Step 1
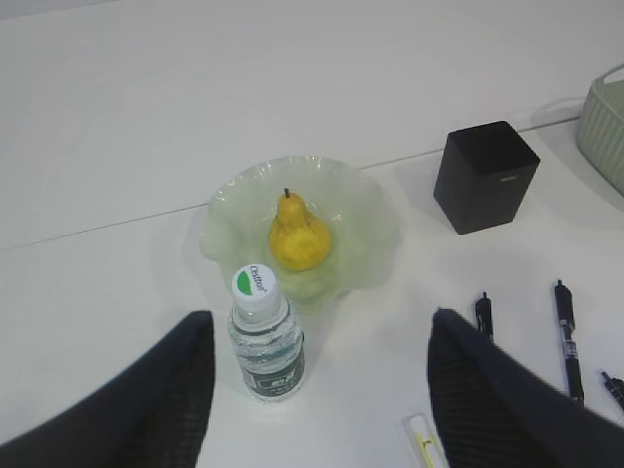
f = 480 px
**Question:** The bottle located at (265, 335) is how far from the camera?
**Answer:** Somewhere near 361mm.

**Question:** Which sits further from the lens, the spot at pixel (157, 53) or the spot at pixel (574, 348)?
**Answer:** The spot at pixel (157, 53) is the farther one.

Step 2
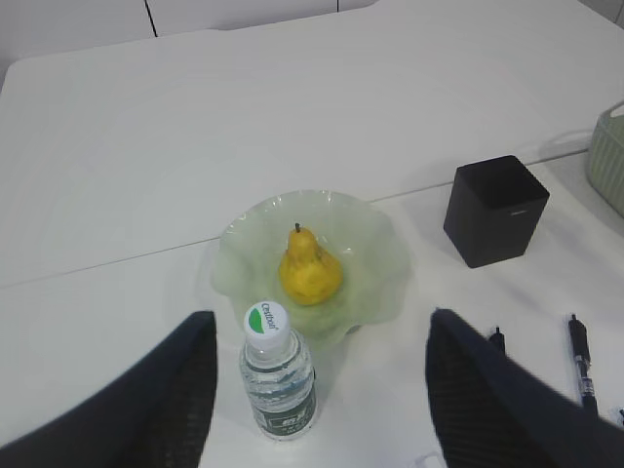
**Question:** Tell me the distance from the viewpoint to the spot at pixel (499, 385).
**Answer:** About 83mm from the camera.

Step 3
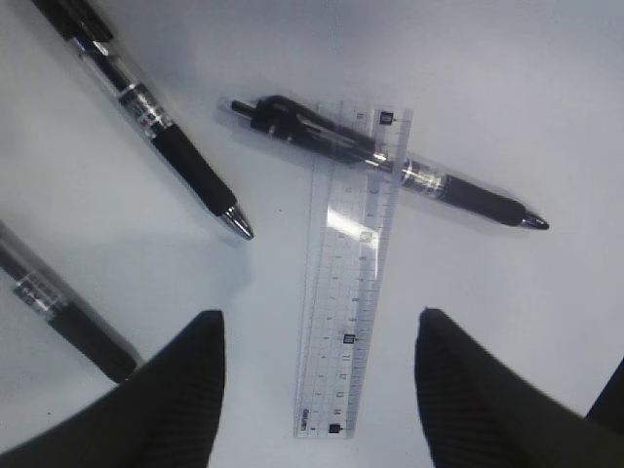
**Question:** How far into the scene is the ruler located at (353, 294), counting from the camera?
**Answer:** Somewhere near 215mm.

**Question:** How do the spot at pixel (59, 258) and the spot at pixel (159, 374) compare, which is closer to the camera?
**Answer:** The spot at pixel (159, 374), it seems.

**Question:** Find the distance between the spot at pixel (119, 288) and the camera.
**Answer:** It's roughly 201mm from the lens.

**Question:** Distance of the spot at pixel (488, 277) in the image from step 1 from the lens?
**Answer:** Around 543mm.

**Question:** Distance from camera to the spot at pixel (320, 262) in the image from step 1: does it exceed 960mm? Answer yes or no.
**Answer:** no

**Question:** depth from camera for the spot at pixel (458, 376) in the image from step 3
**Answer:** Somewhere near 91mm.

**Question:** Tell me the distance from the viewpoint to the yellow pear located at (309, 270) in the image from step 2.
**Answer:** The yellow pear located at (309, 270) in the image from step 2 sits about 513mm away.

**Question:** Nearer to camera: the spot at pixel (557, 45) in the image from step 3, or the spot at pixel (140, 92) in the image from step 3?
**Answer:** Pretty sure it's the spot at pixel (140, 92) in the image from step 3.

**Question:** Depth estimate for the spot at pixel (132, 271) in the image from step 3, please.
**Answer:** I'd say 200mm.

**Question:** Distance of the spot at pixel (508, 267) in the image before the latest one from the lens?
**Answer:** It's 580mm away.

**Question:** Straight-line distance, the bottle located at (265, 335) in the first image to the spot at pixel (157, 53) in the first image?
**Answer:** 668mm

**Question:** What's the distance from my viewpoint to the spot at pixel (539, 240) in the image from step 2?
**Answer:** Somewhere near 605mm.

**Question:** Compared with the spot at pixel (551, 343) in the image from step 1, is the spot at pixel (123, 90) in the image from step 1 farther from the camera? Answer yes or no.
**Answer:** yes

